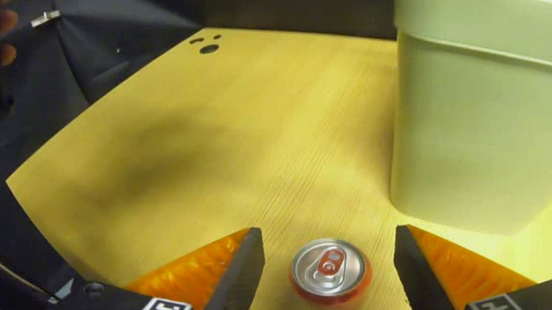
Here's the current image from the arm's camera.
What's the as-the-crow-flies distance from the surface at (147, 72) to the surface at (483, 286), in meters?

0.813 meters

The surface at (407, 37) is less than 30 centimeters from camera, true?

Yep

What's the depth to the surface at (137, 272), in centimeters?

32.2 centimeters

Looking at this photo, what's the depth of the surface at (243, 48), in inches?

28.5 inches

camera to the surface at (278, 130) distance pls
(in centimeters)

47.8 centimeters

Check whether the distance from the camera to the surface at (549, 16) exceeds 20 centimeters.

Nope

